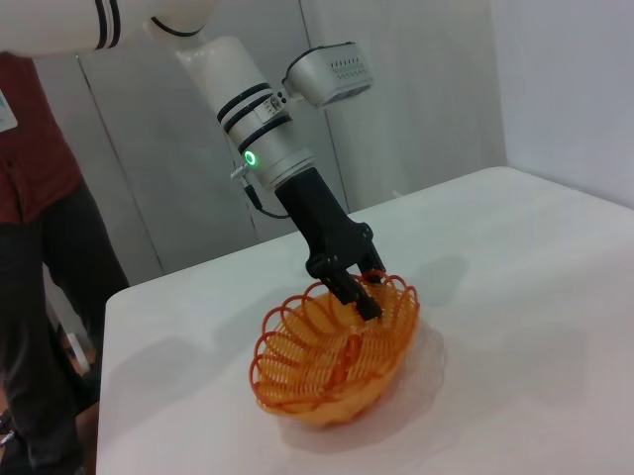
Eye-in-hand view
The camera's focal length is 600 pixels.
(1) depth from camera for point (490, 97)
I need it in m. Format: JSON
Solution: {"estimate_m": 1.05}
(2) what is distance between point (208, 447) and point (147, 60)
I need it in m. Format: JSON
Solution: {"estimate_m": 1.70}
(3) Is point (15, 208) nearer than 0.6 metres to the camera or not? Format: JSON
Solution: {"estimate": false}
(4) Looking at this photo, is point (208, 447) or point (88, 314) farther from where the picture was taken? Format: JSON
Solution: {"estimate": "point (88, 314)"}
(5) Depth reading at point (380, 60)? I need it in m. Format: JSON
Solution: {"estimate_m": 1.45}
(6) how far is point (15, 208) from point (338, 433) in real life
I need it in m. Format: JSON
Solution: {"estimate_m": 1.05}
(7) Who's farther from the camera here, point (147, 60) or point (338, 433)? Format: JSON
Solution: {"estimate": "point (147, 60)"}
(8) Length of the straight line joining point (490, 97) and point (88, 314)? I need it in m. Format: JSON
Solution: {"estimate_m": 1.08}
